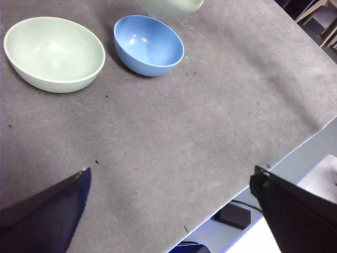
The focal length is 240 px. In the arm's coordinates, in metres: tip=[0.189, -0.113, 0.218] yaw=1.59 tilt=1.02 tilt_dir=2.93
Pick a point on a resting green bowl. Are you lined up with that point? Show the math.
Resting green bowl: at (55, 52)
Going straight down, the gripper lands at: (114, 243)
Gap right in the picture ~ -0.139 m
Gap up in the picture ~ 0.280 m
Picture right, in the arm's axes = (cos(yaw), sin(yaw)) = (cos(1.59), sin(1.59)) = (-0.019, 1.000)
Picture up, in the arm's axes = (-sin(yaw), cos(yaw)) = (-1.000, -0.019)
Move = gap right * picture right + gap up * picture up = -0.139 * (-0.019, 1.000) + 0.280 * (-1.000, -0.019) = (-0.277, -0.144) m
Target = tip + move = (0.189, -0.113) + (-0.277, -0.144) = (-0.088, -0.257) m
Length of the move = sqrt((-0.277)**2 + (-0.144)**2) = 0.312 m
Lined up (within 0.02 m)? 0.312 >= 0.02, so no
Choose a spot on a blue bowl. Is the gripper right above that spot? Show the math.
Blue bowl: at (148, 45)
Going straight down, the gripper lands at: (114, 243)
Gap right in the picture ~ 0.017 m
Gap up in the picture ~ 0.374 m
Picture right, in the arm's axes = (cos(yaw), sin(yaw)) = (cos(1.59), sin(1.59)) = (-0.019, 1.000)
Picture up, in the arm's axes = (-sin(yaw), cos(yaw)) = (-1.000, -0.019)
Move = gap right * picture right + gap up * picture up = 0.017 * (-0.019, 1.000) + 0.374 * (-1.000, -0.019) = (-0.374, 0.010) m
Target = tip + move = (0.189, -0.113) + (-0.374, 0.010) = (-0.185, -0.103) m
Length of the move = sqrt((-0.374)**2 + 0.010**2) = 0.374 m
Lined up (within 0.02 m)? 0.374 >= 0.02, so no
